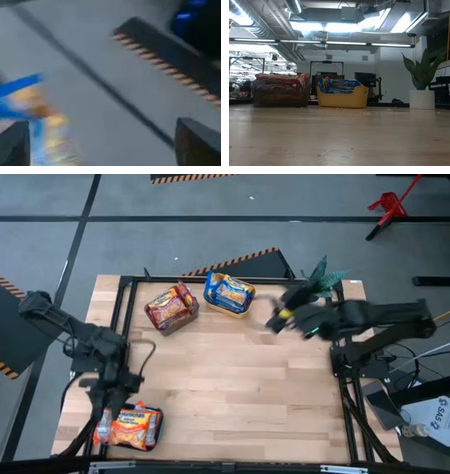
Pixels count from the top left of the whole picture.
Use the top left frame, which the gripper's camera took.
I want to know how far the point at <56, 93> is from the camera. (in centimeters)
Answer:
201.6 centimeters
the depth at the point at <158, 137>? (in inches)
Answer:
83.8 inches
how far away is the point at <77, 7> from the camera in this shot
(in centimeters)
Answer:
289.5 centimeters
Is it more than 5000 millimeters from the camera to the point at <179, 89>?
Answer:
nope
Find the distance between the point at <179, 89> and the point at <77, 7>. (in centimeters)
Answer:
106.4 centimeters
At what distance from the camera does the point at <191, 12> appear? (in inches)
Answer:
121.5 inches
